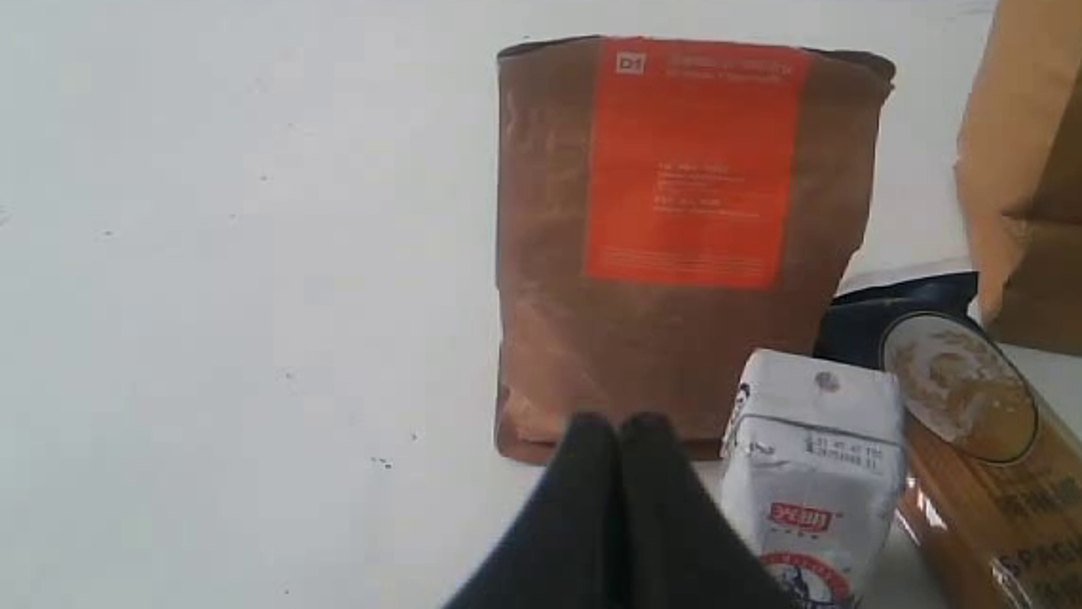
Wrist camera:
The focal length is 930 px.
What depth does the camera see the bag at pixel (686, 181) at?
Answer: It's 30.2 cm away.
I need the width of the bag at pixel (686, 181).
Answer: The bag at pixel (686, 181): about 11.9 cm.
